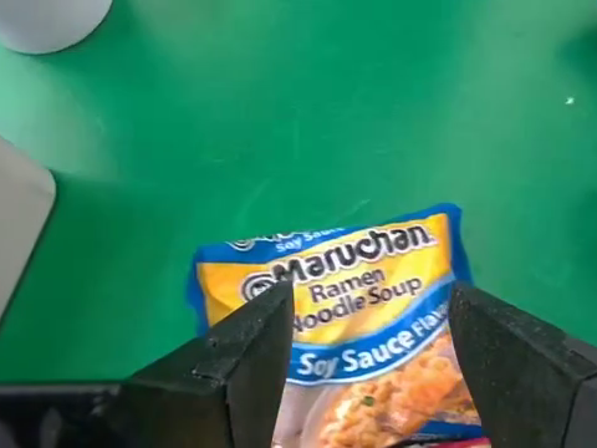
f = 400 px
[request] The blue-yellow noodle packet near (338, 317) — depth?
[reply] 175 mm
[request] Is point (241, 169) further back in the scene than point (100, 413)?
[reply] yep
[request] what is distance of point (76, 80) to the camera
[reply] 281 mm
